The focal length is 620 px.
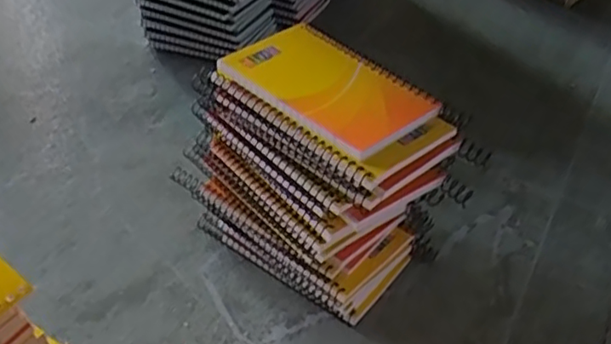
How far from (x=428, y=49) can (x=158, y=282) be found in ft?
1.513

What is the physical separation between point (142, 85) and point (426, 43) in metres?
0.349

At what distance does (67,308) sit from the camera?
0.450 metres

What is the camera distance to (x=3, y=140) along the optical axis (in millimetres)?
600

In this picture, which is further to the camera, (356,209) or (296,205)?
(296,205)

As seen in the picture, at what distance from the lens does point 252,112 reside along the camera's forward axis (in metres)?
0.397

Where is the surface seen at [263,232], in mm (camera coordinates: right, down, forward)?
(-31, 44, 449)

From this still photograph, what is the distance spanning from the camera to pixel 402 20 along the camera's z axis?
802 millimetres

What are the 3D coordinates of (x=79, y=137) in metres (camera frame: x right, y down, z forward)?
(-0.221, -0.034, 0.606)

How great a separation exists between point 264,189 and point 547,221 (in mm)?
259

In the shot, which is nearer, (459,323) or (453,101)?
(459,323)

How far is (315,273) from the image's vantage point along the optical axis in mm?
427

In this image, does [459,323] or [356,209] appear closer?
[356,209]

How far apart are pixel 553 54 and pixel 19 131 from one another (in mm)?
669

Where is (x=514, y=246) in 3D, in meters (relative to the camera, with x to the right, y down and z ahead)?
(0.172, 0.061, 0.508)

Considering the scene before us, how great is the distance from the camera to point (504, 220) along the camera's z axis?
1.736 ft

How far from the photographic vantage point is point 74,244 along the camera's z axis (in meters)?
0.498

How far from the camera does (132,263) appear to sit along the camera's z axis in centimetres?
48.5

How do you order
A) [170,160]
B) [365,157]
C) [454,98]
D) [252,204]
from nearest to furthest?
[365,157], [252,204], [170,160], [454,98]

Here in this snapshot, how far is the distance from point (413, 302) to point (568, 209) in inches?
7.15

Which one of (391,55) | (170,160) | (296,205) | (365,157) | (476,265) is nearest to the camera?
(365,157)

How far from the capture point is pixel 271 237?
443 mm

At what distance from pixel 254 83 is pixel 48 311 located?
0.225 meters
